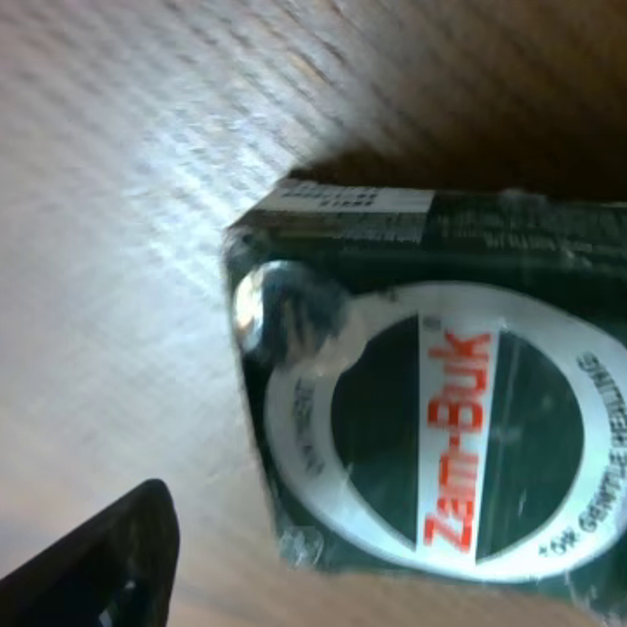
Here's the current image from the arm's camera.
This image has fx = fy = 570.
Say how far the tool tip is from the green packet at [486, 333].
From the fingertips, the distance to the green packet at [486, 333] comes to 4.5 cm.
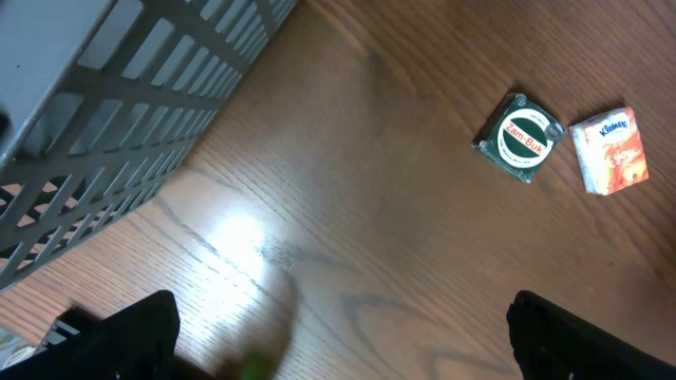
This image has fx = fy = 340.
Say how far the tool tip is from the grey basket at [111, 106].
From the fingertips, the distance to the grey basket at [111, 106] comes to 12.5 cm.
